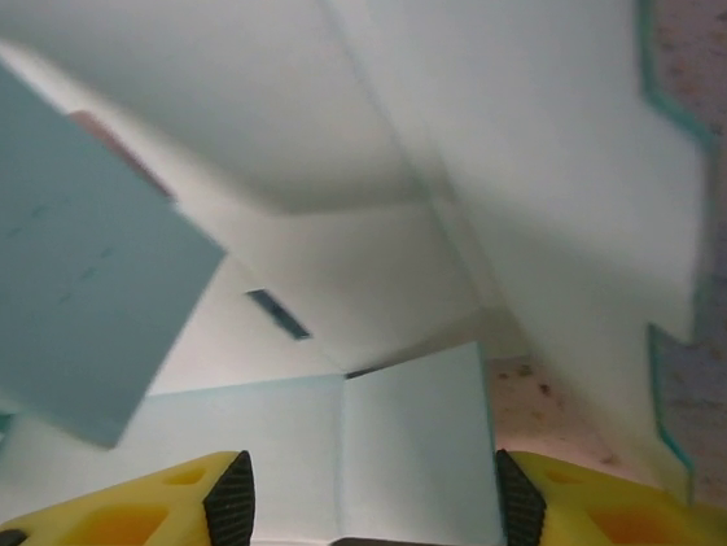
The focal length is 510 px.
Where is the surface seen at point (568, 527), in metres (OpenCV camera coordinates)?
(0.026, 0.032, 0.062)

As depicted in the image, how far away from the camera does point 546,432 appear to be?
4.27 inches

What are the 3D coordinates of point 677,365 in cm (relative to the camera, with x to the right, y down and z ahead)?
(5.9, 1.7, 9.5)

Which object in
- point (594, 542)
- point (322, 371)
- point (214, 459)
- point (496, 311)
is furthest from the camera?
point (322, 371)

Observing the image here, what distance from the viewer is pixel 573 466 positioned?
80 mm

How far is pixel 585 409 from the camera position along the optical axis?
0.102 m

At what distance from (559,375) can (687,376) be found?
0.023 metres

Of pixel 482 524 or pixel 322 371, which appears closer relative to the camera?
pixel 482 524

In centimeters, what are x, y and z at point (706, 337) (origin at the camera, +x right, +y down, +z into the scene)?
(6.3, 1.2, 9.2)

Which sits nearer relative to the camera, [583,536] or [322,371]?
[583,536]

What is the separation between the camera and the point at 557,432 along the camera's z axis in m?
0.107

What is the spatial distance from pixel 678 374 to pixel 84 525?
10.2cm

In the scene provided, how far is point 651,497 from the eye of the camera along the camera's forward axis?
2.72 inches

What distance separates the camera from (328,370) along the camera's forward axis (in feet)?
0.423

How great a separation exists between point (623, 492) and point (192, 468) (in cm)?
6.6

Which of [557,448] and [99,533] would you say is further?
[557,448]

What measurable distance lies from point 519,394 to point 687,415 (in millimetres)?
32

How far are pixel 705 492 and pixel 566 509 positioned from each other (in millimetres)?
45

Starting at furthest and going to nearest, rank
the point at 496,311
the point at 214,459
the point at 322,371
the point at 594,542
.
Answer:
the point at 322,371, the point at 496,311, the point at 214,459, the point at 594,542

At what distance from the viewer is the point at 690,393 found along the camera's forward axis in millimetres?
93

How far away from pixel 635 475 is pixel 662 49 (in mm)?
83

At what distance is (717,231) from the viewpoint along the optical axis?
9.2 cm

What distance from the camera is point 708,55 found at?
3.68 inches
